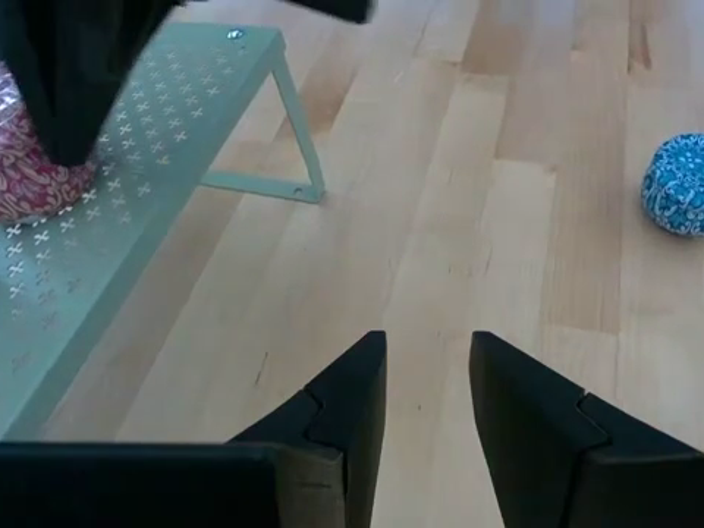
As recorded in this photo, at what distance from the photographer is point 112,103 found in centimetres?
16.8

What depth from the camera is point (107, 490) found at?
0.037 meters

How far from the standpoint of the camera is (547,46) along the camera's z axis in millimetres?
427

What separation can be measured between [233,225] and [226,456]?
1.161 ft

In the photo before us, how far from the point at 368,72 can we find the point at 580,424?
0.438 m

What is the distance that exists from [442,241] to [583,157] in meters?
0.131

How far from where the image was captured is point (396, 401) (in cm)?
28.0

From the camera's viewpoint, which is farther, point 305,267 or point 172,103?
point 305,267

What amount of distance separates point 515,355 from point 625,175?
31.2cm

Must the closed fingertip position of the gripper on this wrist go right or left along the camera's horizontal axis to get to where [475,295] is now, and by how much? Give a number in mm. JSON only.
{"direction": "right", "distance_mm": 64}

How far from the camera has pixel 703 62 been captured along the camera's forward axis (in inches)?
15.06

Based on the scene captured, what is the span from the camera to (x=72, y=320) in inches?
7.13

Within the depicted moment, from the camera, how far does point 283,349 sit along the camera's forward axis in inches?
12.28

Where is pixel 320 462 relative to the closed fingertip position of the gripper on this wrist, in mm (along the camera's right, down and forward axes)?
(-20, -1, -63)

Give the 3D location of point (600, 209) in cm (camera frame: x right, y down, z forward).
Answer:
(17.6, -3.9, 32.5)

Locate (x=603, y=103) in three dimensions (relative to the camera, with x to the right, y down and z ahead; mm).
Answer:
(207, -132, 377)

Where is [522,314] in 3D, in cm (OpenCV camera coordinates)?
(10.9, 3.2, 29.4)

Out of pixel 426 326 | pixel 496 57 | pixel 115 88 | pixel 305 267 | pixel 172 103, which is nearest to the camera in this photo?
pixel 115 88

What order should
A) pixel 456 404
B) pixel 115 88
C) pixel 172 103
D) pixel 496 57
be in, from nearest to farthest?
1. pixel 115 88
2. pixel 172 103
3. pixel 456 404
4. pixel 496 57

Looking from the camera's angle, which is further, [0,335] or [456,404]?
[456,404]

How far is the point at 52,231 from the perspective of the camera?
20.8 centimetres

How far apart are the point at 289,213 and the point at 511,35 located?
27.7cm

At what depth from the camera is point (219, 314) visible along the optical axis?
33.6 centimetres

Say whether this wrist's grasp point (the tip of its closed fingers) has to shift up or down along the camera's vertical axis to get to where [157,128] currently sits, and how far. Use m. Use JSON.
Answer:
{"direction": "up", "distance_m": 0.085}

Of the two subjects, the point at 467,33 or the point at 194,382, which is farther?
the point at 467,33

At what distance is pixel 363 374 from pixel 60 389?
0.471 feet

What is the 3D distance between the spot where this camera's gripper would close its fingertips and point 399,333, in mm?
196
